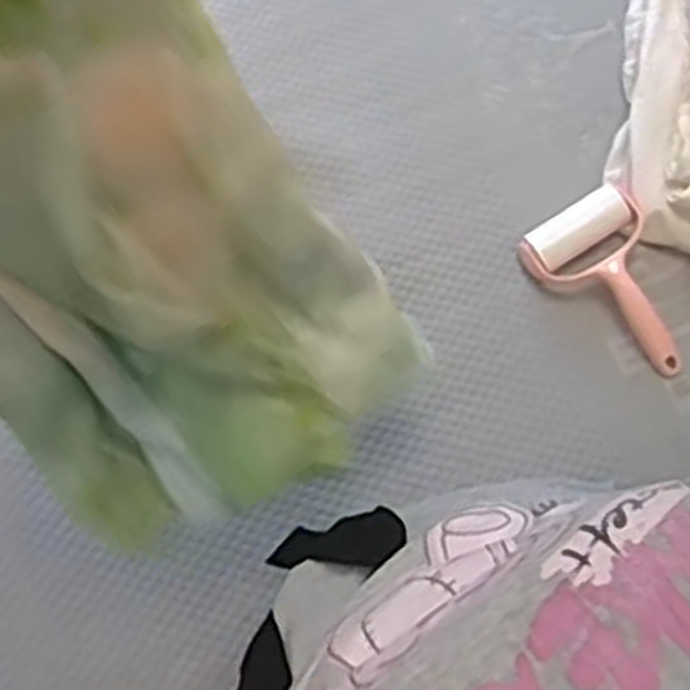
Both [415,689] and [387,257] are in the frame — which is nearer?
[415,689]

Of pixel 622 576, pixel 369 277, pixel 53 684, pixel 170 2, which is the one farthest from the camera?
pixel 53 684

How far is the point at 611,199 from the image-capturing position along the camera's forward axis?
938mm

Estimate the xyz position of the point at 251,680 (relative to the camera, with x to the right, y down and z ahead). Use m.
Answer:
(-0.045, 0.162, 0.526)

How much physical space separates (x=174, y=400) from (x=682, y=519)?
548 mm

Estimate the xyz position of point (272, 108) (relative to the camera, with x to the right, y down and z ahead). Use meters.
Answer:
(-0.072, -0.235, 0.981)

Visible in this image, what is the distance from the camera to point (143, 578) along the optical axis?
92.8 centimetres

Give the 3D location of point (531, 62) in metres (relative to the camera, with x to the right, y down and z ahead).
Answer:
(0.192, -0.291, 1.005)

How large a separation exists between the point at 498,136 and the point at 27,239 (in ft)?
1.718

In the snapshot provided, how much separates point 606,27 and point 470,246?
10.91 inches

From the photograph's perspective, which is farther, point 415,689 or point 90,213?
point 90,213

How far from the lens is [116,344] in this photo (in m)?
0.747

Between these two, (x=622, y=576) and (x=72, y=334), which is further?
(x=72, y=334)

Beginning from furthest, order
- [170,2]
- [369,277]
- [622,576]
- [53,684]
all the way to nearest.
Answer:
[53,684] > [369,277] > [170,2] > [622,576]

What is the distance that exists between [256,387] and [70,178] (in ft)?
0.734

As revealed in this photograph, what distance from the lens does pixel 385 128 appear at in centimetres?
100.5

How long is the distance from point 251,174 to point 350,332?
0.174 meters

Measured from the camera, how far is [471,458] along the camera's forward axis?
3.103 ft

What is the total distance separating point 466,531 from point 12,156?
1.158 ft

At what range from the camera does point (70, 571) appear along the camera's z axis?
92.6 centimetres

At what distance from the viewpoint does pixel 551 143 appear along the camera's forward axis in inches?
39.57

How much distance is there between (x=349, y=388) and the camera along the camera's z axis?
829mm

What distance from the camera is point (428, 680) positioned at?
295 millimetres
